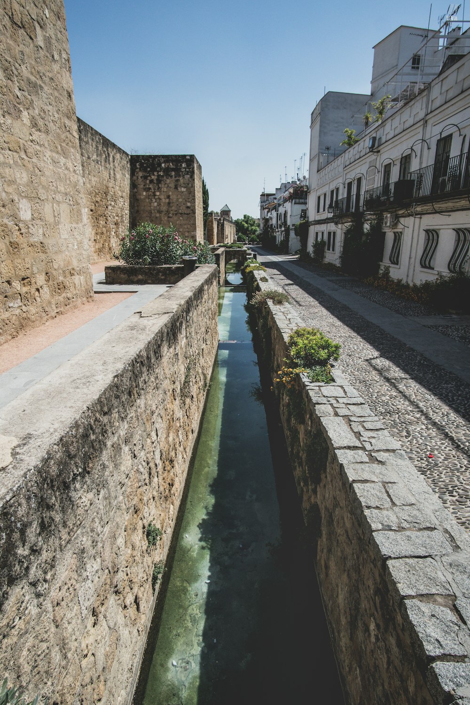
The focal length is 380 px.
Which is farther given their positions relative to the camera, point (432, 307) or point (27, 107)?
point (432, 307)

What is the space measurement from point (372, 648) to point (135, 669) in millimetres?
1783

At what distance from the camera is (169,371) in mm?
4074

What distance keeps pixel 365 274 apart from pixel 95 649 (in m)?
16.1

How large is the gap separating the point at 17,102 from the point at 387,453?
5.00 metres

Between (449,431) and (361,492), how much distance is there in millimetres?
2145

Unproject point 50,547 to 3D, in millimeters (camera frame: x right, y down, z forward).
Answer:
(-775, 820, 1618)

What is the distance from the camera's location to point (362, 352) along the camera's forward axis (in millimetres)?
6887

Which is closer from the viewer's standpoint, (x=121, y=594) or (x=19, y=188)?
(x=121, y=594)

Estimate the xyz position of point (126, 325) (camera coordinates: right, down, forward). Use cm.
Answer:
(-98, -24, 345)

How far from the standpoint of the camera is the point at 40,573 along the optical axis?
154 centimetres

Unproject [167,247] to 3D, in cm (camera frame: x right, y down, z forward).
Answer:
(-184, -287, 1050)

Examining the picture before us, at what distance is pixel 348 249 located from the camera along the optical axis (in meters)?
17.9

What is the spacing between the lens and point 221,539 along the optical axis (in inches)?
179

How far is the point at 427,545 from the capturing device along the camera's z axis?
2.27 m

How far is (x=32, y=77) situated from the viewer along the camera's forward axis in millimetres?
4238

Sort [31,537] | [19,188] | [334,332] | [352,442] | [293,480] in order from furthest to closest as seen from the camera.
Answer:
1. [334,332]
2. [293,480]
3. [19,188]
4. [352,442]
5. [31,537]

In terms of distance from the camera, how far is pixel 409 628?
1.86 meters

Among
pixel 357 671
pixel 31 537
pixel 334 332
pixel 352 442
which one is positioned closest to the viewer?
pixel 31 537

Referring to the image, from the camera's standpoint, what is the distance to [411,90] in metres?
17.5

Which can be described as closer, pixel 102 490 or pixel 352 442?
pixel 102 490

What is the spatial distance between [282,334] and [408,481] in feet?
12.9

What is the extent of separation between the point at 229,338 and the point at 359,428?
8.58 m
